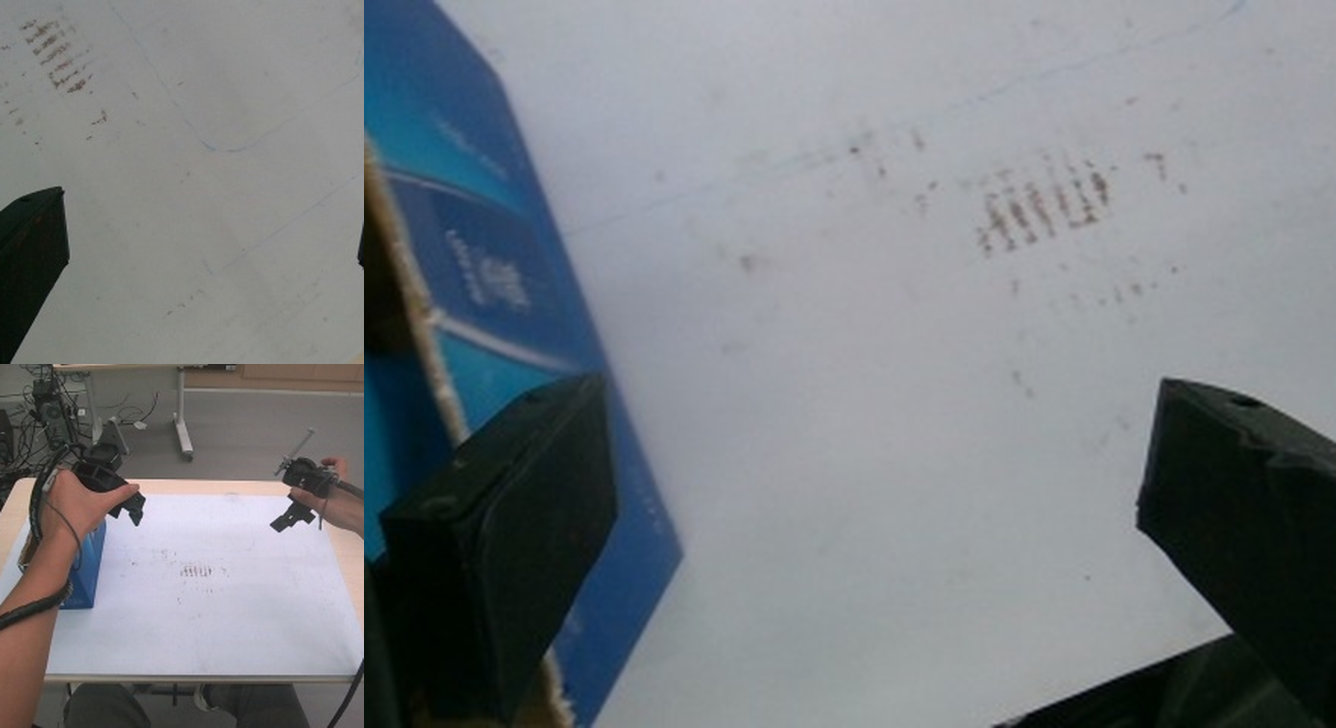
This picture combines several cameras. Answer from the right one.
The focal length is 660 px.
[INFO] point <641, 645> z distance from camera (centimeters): 31
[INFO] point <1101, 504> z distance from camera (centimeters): 34
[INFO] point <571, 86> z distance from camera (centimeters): 31
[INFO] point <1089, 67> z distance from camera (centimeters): 34
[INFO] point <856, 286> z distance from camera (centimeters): 32
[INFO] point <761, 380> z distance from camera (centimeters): 32
